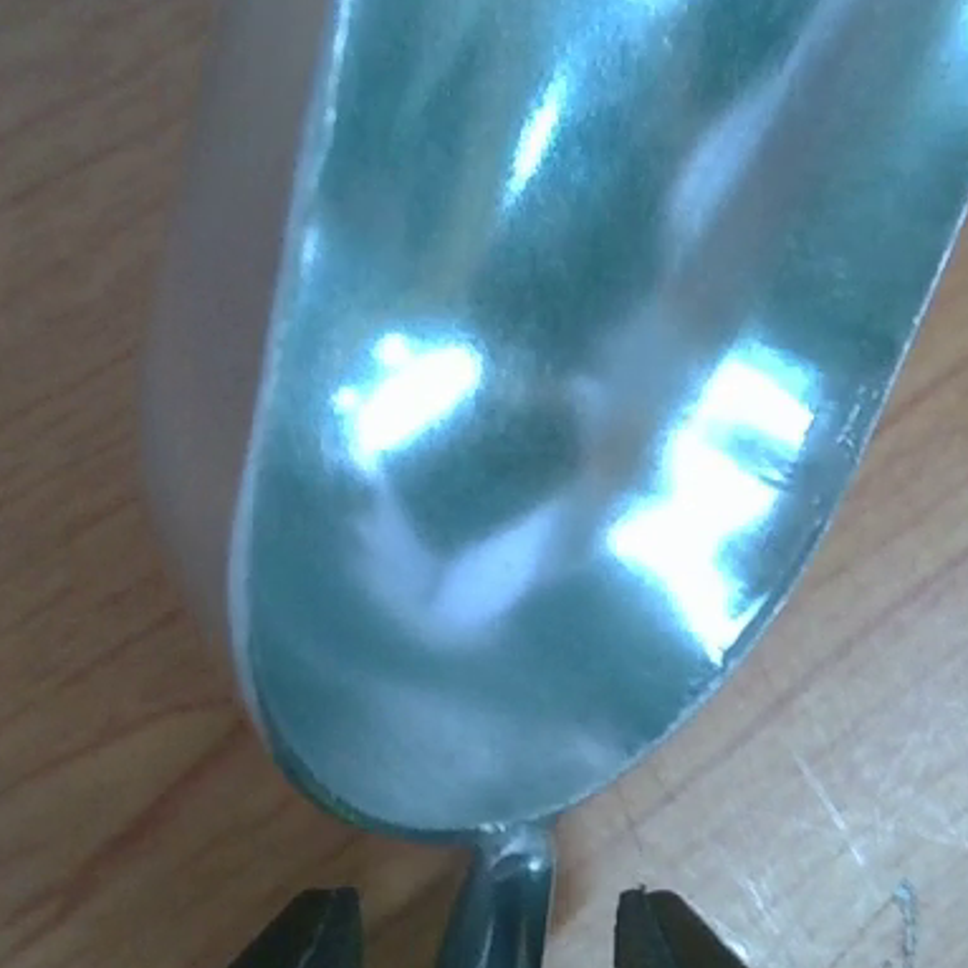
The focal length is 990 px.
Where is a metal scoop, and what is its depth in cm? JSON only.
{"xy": [549, 286], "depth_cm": 10.0}
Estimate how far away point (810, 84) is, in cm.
10.6
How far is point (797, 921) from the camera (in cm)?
11.2
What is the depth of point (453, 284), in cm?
9.7
